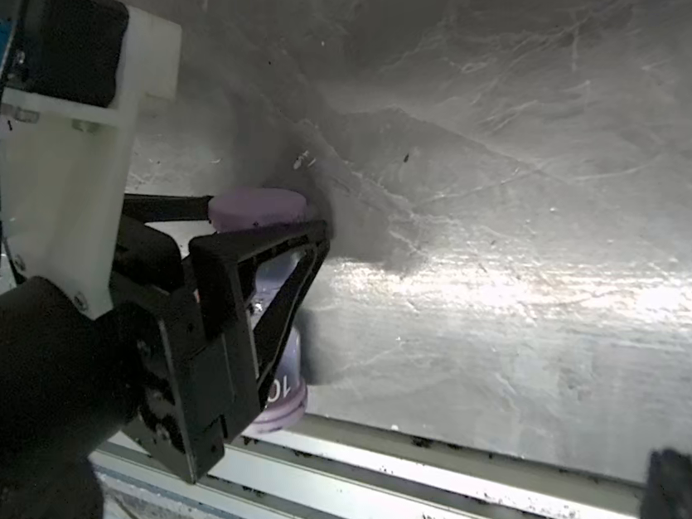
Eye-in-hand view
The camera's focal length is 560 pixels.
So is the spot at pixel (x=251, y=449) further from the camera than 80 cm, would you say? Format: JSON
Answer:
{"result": false}
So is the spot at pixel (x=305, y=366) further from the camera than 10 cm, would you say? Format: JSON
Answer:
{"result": true}
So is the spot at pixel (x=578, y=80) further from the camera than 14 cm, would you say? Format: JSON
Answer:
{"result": true}
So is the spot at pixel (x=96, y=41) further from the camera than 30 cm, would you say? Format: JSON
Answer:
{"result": false}
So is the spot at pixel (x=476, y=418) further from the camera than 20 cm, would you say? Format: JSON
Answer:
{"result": true}
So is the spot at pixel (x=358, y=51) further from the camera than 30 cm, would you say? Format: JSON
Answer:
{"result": false}
